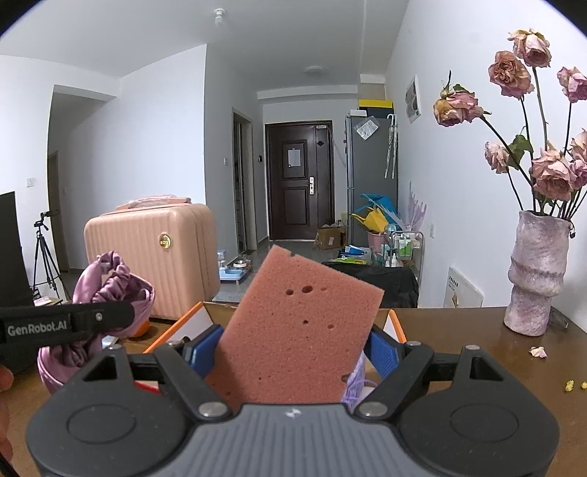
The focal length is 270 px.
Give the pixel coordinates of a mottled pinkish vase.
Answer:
(538, 272)

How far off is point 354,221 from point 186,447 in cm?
296.4

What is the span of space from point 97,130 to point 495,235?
13.485 feet

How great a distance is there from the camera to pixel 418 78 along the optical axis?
153.1cm

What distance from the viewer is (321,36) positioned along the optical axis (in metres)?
2.12

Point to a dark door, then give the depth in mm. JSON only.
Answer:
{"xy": [299, 187], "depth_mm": 4569}

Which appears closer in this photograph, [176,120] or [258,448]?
[258,448]

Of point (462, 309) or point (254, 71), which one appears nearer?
point (462, 309)

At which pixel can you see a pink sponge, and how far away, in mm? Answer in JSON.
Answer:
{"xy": [299, 323], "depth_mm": 125}

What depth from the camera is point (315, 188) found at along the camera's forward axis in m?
4.54

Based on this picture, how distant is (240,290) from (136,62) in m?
2.99

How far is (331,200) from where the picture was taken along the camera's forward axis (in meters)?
4.56

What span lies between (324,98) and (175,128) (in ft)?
8.77

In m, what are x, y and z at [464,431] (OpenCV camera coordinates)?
(0.036, 0.036, 0.042)

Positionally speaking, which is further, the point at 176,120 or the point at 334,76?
the point at 334,76

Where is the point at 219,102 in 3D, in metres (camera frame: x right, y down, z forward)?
(-0.858, -1.866, 2.649)

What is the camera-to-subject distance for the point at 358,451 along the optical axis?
43 millimetres

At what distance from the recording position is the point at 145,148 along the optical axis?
99.74 inches

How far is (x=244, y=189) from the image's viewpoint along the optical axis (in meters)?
3.82

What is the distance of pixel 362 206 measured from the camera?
276.2 cm
